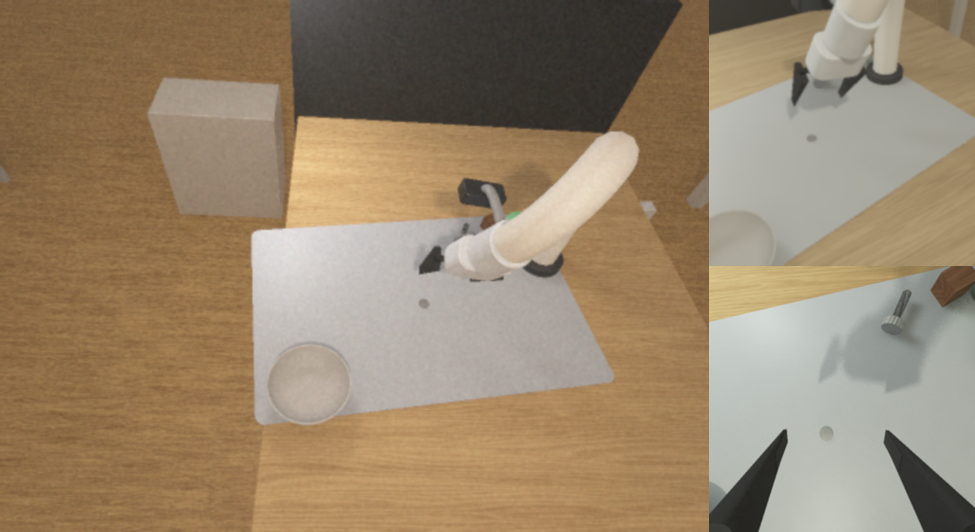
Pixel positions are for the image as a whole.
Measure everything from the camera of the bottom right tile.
| distance from camera to the spot at <797, 357> | 247 millimetres. |
| the bolt near <894, 321> distance from viewpoint | 209 millimetres. |
| the coin near <826, 433> camera depth | 234 millimetres. |
